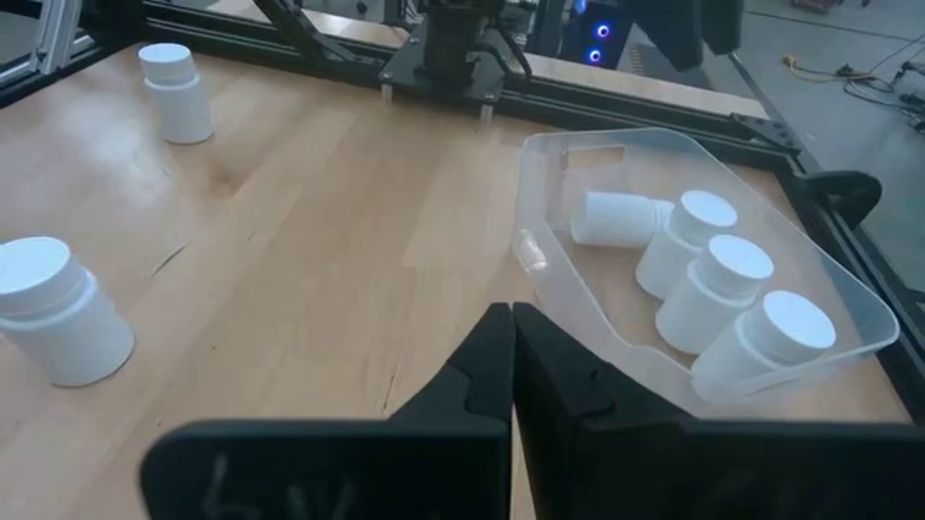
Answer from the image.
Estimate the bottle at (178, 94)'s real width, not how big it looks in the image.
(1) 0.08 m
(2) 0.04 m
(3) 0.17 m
2
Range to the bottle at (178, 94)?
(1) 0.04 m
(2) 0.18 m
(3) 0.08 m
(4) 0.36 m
4
